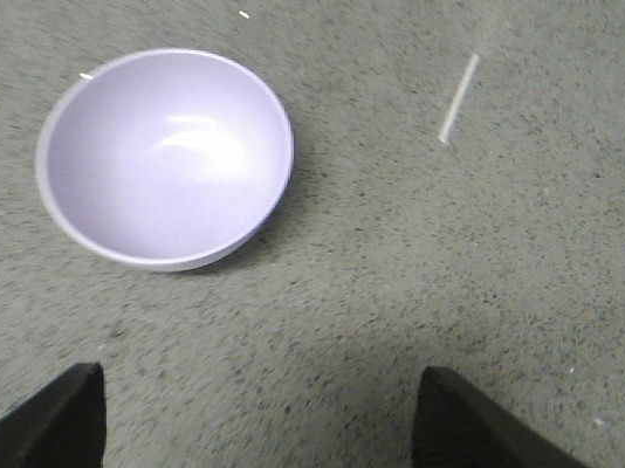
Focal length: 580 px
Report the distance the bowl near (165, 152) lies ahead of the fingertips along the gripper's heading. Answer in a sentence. In the pointing direction, the distance still to close between the jaws and the bowl near (165, 152) is 26.0 centimeters.
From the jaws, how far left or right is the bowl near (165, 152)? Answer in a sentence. The lateral move that lines the hand up with the bowl near (165, 152) is 6.1 centimeters left.
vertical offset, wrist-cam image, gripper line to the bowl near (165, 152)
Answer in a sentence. In the wrist view, the vertical jog that puts the tool tip in line with the bowl near (165, 152) is 0.5 centimeters up.
